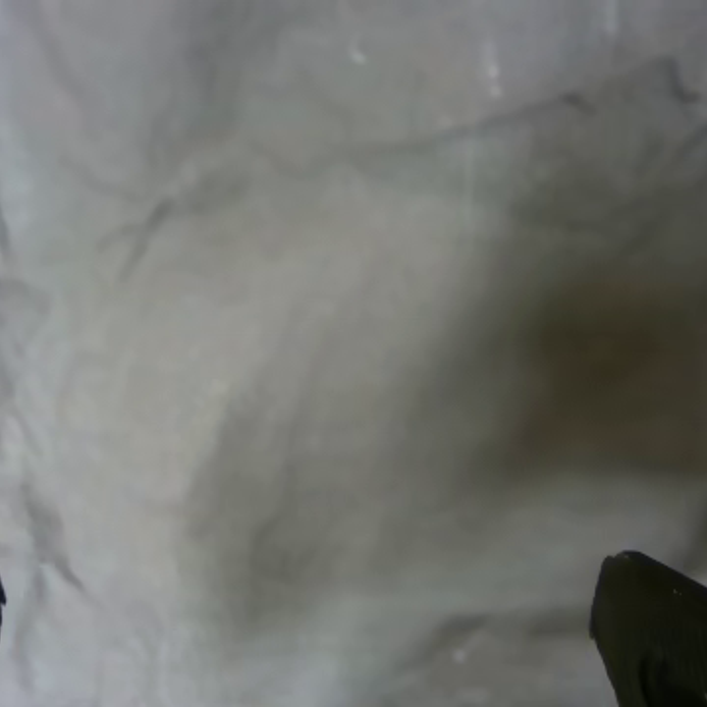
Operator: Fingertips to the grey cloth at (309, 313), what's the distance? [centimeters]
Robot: Looks like 7.0 cm.
